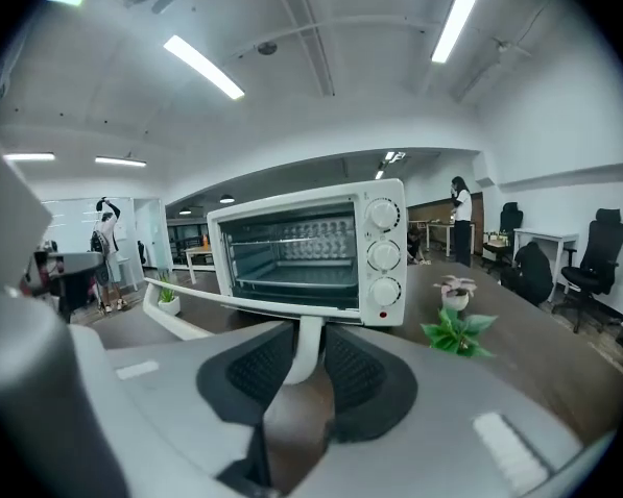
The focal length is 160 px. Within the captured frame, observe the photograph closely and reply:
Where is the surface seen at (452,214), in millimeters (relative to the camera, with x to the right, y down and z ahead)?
(3335, -810, 2941)

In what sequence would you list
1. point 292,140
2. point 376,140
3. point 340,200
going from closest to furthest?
point 340,200 < point 376,140 < point 292,140

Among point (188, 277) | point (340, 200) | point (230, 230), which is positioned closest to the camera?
point (340, 200)

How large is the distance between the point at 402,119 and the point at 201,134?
14.155 ft

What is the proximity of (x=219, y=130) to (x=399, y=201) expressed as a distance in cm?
418.7

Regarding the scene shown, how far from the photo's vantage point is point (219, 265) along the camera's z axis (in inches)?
14.25

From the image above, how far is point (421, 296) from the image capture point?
1.178ft

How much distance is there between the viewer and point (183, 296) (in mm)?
504

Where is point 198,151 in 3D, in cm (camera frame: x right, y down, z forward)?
(-276.8, -239.0, 297.3)

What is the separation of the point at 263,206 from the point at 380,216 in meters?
0.21

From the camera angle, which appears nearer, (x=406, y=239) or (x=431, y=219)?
(x=406, y=239)

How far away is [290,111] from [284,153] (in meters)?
0.83

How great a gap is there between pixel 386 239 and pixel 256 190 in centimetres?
527.6

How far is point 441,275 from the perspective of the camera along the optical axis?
0.45 meters

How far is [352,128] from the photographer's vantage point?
2236 mm

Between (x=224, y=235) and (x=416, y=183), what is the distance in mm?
5245

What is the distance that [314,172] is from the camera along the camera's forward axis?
14.376ft

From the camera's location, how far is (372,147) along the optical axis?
225.9 centimetres

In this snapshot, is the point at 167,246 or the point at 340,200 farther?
the point at 167,246

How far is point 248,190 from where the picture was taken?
4.76 meters

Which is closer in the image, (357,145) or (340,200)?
(340,200)

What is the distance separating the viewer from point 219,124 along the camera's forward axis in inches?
103.46

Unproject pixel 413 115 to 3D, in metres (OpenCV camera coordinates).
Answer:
(1.753, -2.274, 1.888)
